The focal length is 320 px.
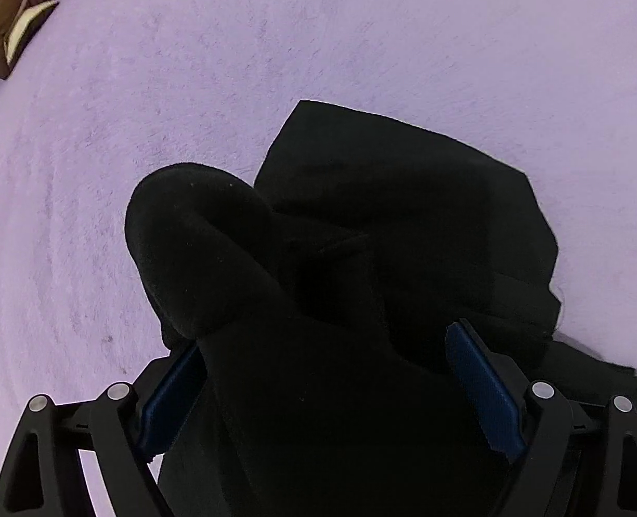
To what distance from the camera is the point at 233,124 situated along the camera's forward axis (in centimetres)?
21.0

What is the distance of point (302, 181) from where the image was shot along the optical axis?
0.189 metres

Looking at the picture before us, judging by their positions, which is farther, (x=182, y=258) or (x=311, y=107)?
(x=311, y=107)

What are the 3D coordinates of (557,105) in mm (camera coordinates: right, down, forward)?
(175, -110, 167)

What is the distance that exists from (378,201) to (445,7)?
0.594ft

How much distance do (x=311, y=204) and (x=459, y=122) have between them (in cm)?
11.2

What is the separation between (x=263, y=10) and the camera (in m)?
0.214

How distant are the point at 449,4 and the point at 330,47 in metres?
0.110

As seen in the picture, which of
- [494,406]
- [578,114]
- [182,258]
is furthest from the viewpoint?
[578,114]

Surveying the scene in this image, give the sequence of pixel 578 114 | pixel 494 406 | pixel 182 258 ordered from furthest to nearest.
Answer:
pixel 578 114 → pixel 182 258 → pixel 494 406

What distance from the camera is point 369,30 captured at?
7.68 inches

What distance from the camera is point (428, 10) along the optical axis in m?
0.186

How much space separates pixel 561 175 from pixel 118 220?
0.333 meters

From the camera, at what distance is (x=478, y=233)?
0.581 feet

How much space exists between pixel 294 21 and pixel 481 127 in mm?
169

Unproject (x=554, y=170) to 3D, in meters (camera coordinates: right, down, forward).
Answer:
(0.159, -0.058, 0.168)

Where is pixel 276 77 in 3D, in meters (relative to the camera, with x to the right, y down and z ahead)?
(-0.032, -0.131, 0.207)

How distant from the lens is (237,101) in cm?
21.1

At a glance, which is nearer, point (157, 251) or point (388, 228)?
point (157, 251)

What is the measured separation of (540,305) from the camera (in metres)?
0.170

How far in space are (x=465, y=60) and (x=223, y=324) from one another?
0.226m

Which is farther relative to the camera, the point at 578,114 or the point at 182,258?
the point at 578,114

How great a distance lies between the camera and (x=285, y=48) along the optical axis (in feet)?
0.680
